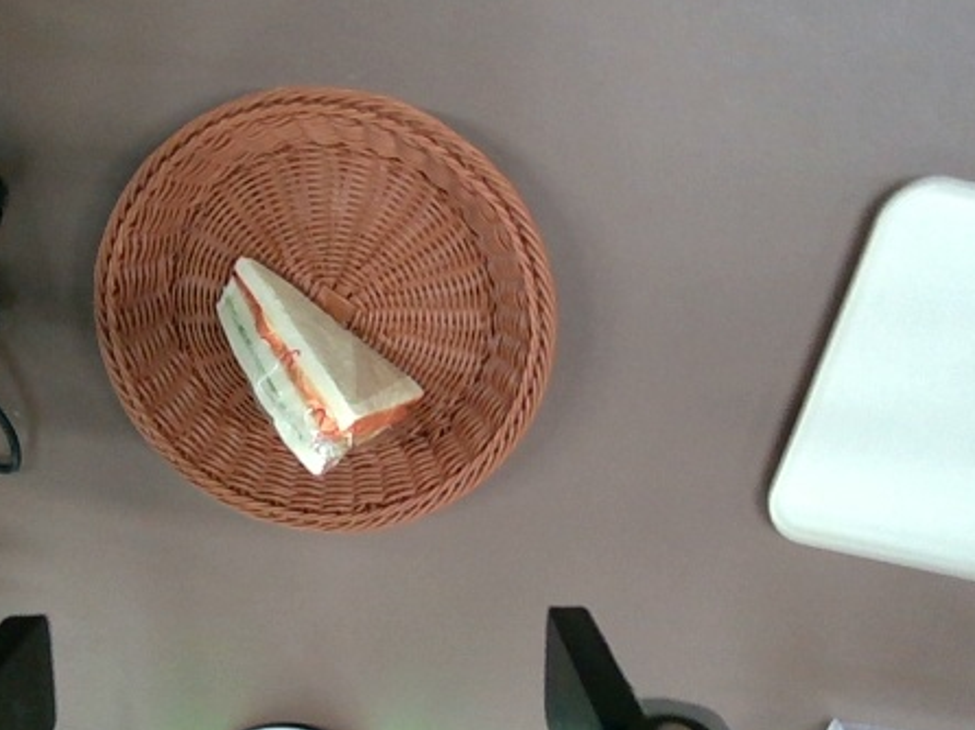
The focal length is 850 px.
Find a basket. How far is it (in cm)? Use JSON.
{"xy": [175, 224], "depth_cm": 55.6}
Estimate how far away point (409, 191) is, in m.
0.54
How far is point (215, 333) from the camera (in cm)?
58.6
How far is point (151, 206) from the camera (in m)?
0.53
